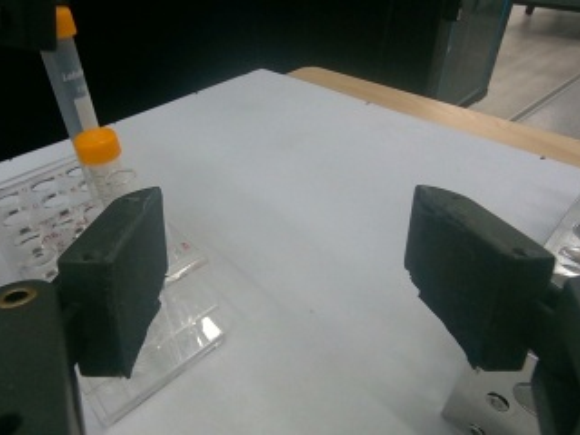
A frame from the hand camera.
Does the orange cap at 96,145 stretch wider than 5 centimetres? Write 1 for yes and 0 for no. 0
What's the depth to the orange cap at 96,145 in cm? 19.1 centimetres
